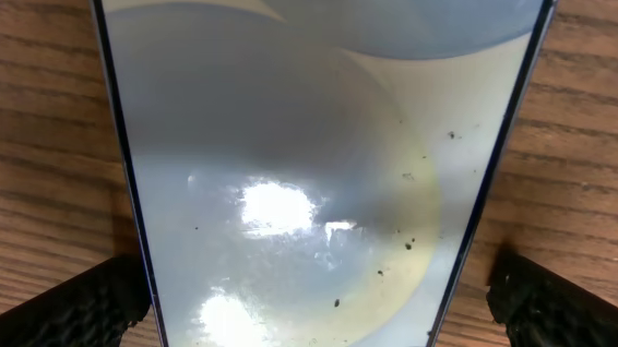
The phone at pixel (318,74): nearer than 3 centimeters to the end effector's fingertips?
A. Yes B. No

B. No

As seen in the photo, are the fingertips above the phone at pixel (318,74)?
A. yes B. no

B. no

